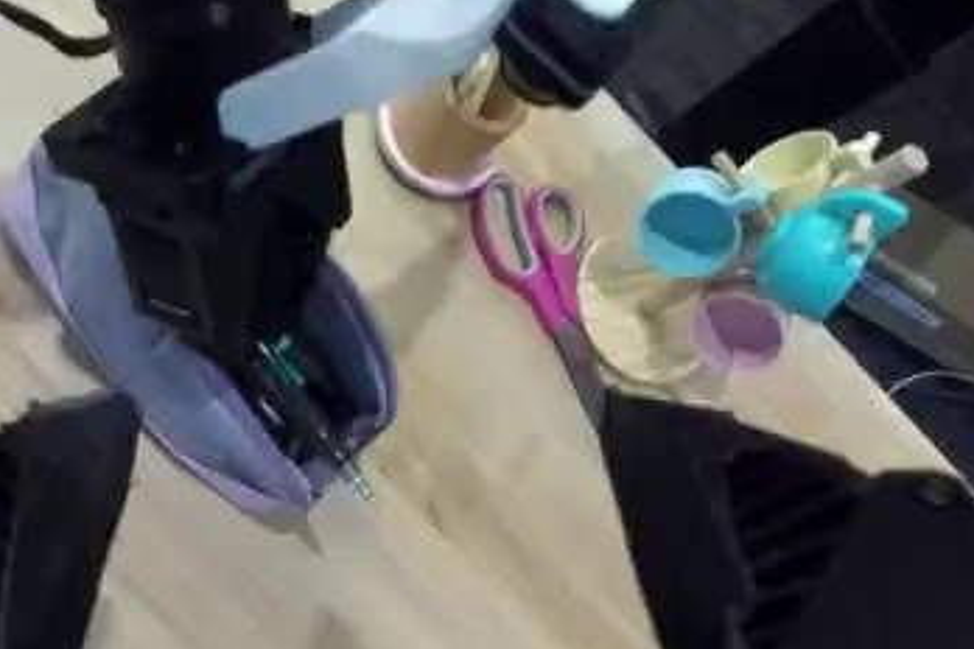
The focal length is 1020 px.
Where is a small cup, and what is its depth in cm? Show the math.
Position in the image: (692, 230)
Edges: (672, 276), (717, 174)
Span in the image = sqrt((717 - 672)^2 + (276 - 174)^2) = 111 px
Real span: about 6.1 cm
Distance from the camera = focal length * real span / span in the image = 1020 * 6.1 / 111 = 56.1 cm
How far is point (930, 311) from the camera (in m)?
1.89
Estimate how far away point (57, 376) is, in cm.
50.3
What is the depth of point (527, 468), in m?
0.59
